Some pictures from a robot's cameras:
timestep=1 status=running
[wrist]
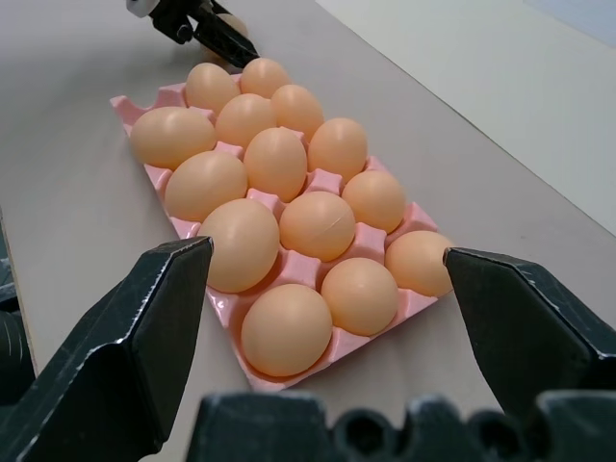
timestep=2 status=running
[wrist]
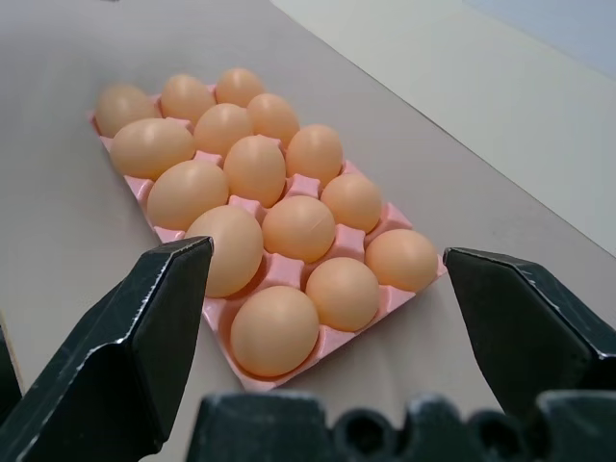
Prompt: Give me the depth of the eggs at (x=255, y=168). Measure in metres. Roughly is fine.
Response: 0.23

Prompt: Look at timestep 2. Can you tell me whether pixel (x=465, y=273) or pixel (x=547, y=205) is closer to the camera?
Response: pixel (x=465, y=273)

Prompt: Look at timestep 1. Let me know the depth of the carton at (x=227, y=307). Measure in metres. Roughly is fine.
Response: 0.18

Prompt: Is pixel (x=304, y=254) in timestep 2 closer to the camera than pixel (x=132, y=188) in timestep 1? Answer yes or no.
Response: Yes

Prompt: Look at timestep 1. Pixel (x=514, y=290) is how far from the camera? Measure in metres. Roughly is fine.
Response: 0.07

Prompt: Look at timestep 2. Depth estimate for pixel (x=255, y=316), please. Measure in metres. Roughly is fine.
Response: 0.17

